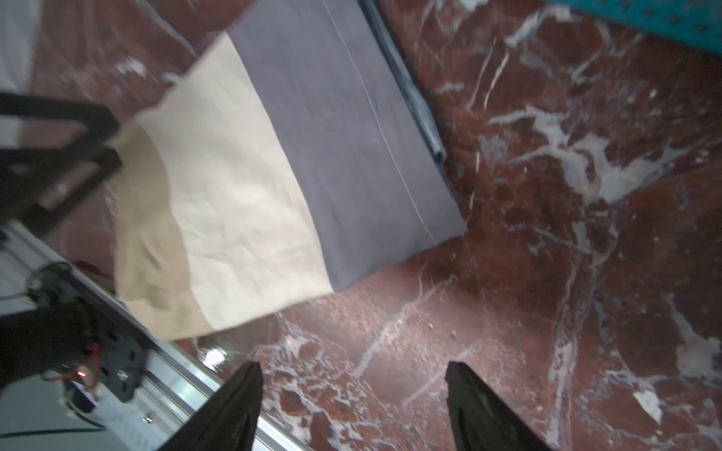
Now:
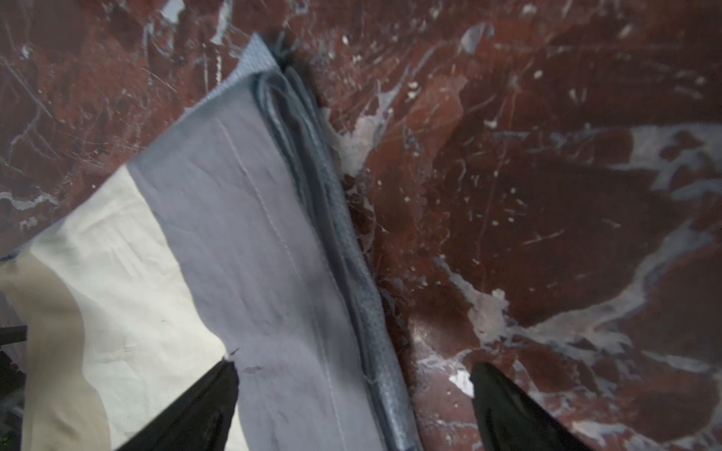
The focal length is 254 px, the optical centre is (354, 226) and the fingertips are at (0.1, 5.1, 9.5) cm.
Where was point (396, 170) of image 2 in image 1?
[655, 212]
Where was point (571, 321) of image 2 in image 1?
out of view
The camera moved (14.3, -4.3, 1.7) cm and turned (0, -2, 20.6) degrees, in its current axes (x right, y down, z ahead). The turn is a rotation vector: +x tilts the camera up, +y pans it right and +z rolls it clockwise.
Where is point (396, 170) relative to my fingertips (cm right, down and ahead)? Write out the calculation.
Match in image 1: (655, 212)
Lens distortion: small
Without the rotation = (655, 212) rotated by (0, 2, -20.6) degrees = (651, 100)
Shift in x = 651 - 396 = 255 px
Pixels from centre = 651 - 354 = 297 px
Depth = (focal length * move right - pixels from centre * move ahead) / shift = (254 * 14.3 - 297 * 1.7) / 255 = (3632.2 - 504.9) / 255 = 3127.3 / 255 = 12.3 cm
Right of the camera: about 2.0 cm
Down from the camera: about -2.5 cm
From the fingertips = (right, down, depth) - fingertips = (2.0, -2.5, 12.3) - (0.1, 5.1, 9.5) = (1.9, -7.6, 2.8) cm
Between the fingers? no
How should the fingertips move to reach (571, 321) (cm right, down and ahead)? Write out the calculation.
Match in image 1: out of view, so can't triangulate
Depth by eye: about 10.4 cm
Right of the camera: about 8.9 cm
Down from the camera: about 3.6 cm
From the fingertips = (right, down, depth) - fingertips = (8.9, 3.6, 10.4) - (0.1, 5.1, 9.5) = (8.8, -1.5, 0.9) cm
Between the fingers? no
